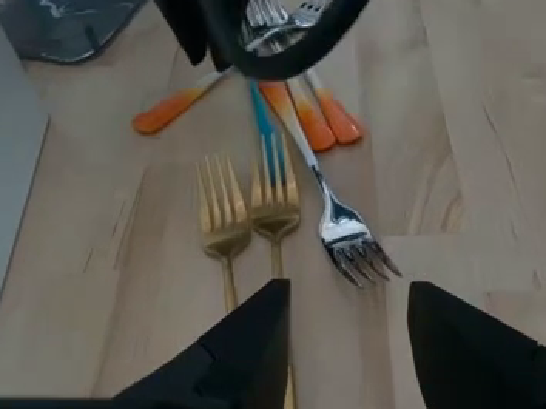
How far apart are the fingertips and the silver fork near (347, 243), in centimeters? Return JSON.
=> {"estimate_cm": 15.2}
